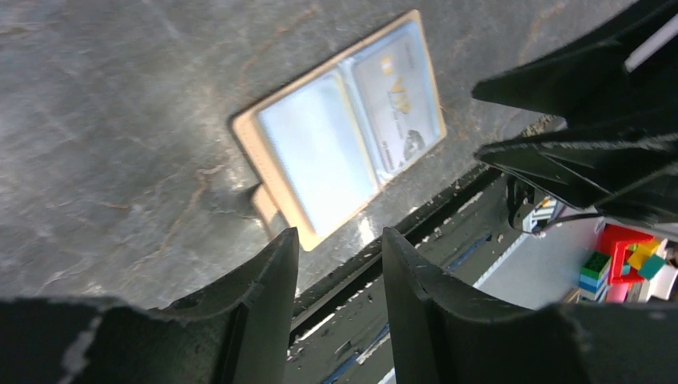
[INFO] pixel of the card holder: 340,136
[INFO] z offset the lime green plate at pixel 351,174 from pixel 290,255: can't see any lime green plate
